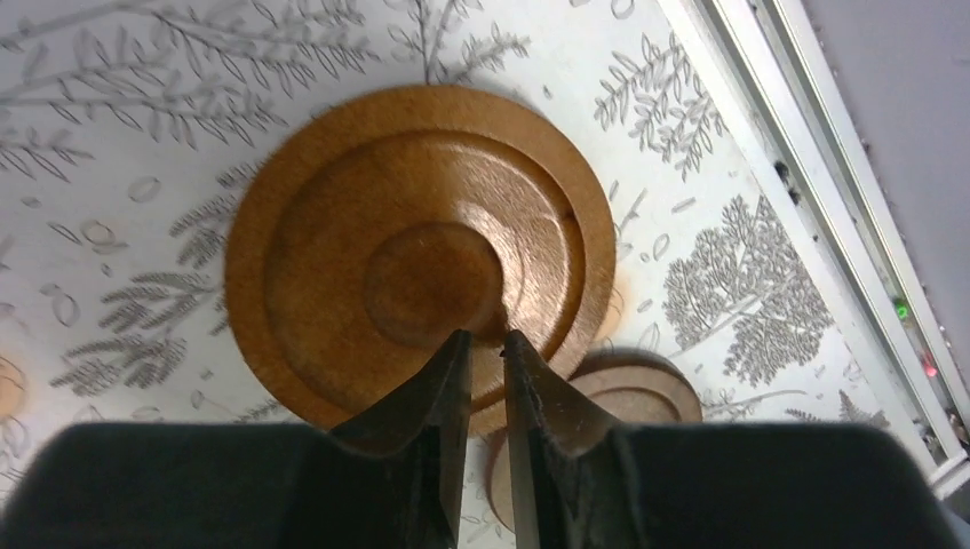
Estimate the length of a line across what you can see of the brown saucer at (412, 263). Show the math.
True size ≈ 10.6 cm
Edge pixels: (227, 250), (613, 265)
Size in pixels = sqrt((613 - 227)^2 + (265 - 250)^2) = 386 px
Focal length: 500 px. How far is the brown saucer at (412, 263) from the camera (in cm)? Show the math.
Distance = focal length * true size / size in pixels = 500 * 10.6 / 386 = 13.7 cm
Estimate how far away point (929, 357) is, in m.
0.289
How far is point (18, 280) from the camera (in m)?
0.122
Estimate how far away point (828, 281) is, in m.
0.192
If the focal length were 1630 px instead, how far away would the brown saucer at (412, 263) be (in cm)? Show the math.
Distance = focal length * true size / size in pixels = 1630 * 10.6 / 386 = 44.8 cm
